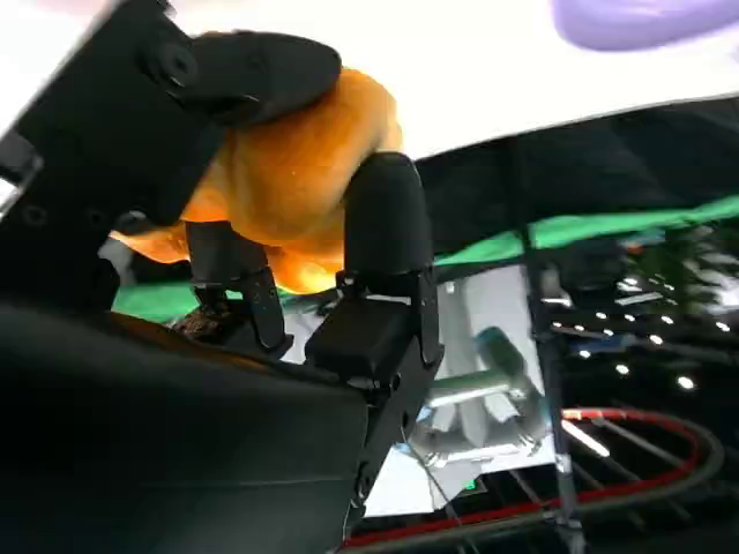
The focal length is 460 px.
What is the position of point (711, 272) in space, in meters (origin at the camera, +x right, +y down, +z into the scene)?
(2.957, -0.072, 3.871)

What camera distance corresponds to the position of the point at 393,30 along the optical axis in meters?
0.230

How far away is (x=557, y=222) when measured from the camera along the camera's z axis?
776mm

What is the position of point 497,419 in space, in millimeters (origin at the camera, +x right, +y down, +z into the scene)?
(431, 470, 1529)

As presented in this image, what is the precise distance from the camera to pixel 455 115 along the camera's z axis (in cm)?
37.0

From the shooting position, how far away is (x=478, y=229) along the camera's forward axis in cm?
77.5

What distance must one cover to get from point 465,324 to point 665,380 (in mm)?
4481

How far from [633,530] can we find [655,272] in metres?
2.150

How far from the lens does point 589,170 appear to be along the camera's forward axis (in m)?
0.777

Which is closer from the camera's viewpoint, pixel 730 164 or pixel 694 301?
pixel 730 164

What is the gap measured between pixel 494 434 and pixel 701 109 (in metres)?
1.104

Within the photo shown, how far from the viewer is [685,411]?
180.95 inches

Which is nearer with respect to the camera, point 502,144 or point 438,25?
point 438,25

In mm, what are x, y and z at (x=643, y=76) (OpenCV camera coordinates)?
(222, -167, 363)

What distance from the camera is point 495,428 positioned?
1.518m

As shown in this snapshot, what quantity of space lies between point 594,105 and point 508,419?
1303 millimetres

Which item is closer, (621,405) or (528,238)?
(528,238)

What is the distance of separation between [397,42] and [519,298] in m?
1.270

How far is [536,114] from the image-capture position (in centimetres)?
41.1

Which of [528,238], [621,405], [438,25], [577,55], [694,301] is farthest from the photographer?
[621,405]

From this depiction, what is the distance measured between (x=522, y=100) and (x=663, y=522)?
3647 millimetres

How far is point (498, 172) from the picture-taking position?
0.779 meters

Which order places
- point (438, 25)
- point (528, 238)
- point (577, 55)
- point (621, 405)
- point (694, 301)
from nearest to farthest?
point (438, 25) < point (577, 55) < point (528, 238) < point (694, 301) < point (621, 405)
